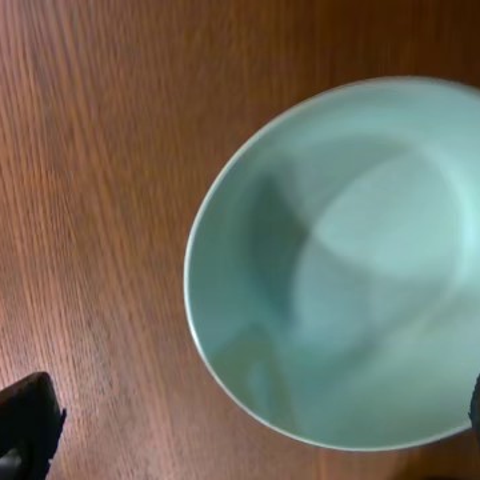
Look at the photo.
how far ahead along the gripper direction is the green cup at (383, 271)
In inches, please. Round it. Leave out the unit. 3
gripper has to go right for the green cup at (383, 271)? yes
